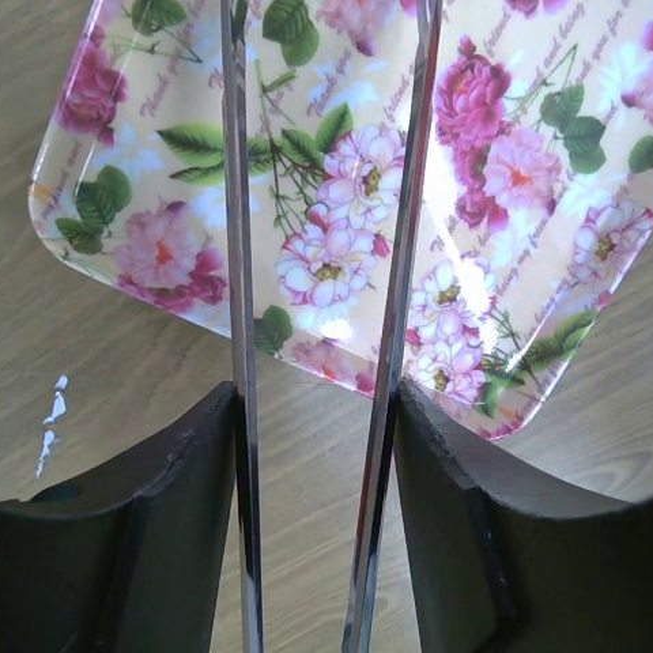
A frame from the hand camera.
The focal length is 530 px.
(1) Moving the pink-flowered tray near (578,109) horizontally to reach the small white scuff near (59,408): right or left? Answer in JSON.
Solution: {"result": "left"}
(2) Will the fingertips stop short of the pink-flowered tray near (578,109) if the gripper is pushed forward 5 centimeters? Answer in JSON.
Solution: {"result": true}
(3) Would the gripper's fingertips be short of the small white scuff near (59,408) after a 1.4 centimeters push forward? Answer in JSON.
Solution: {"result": true}
(4) For the small white scuff near (59,408) to reach the pink-flowered tray near (578,109), which vertical direction in the image does it need to move? Answer in JSON.
Solution: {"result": "up"}
